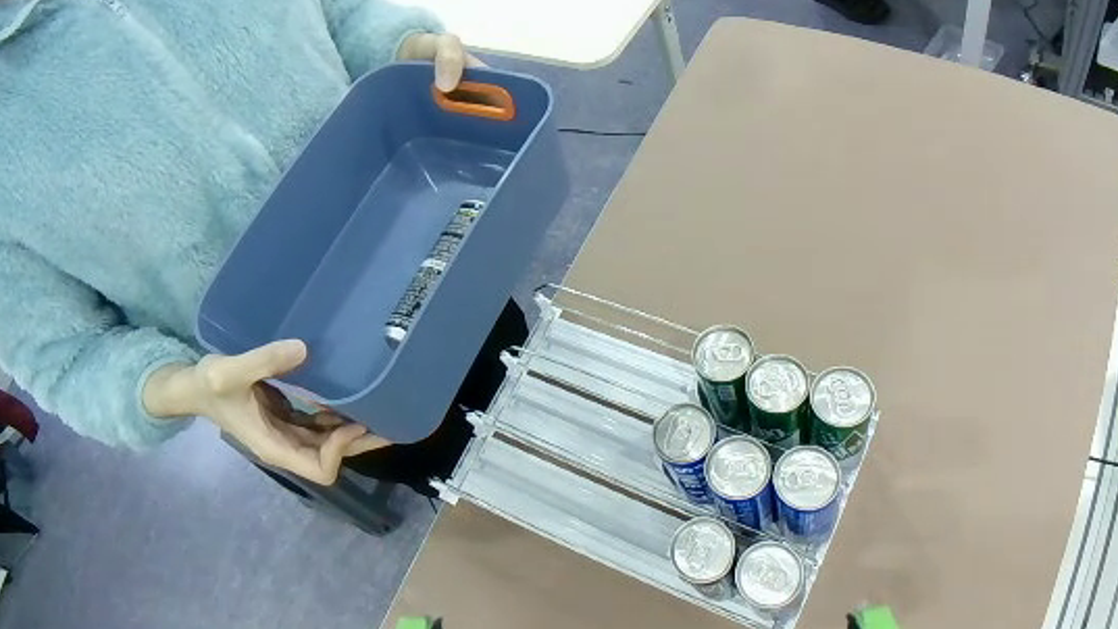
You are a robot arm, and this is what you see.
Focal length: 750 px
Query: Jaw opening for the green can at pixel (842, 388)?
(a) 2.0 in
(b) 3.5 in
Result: (a) 2.0 in
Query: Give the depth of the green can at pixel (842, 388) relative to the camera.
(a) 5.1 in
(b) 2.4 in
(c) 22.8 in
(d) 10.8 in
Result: (c) 22.8 in
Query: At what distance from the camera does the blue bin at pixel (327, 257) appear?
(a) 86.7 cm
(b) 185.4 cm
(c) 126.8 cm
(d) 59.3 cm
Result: (d) 59.3 cm
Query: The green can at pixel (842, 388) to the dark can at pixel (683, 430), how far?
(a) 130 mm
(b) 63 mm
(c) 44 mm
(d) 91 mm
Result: (a) 130 mm
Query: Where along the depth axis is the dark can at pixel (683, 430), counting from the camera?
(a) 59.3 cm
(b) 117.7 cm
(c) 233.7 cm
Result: (a) 59.3 cm
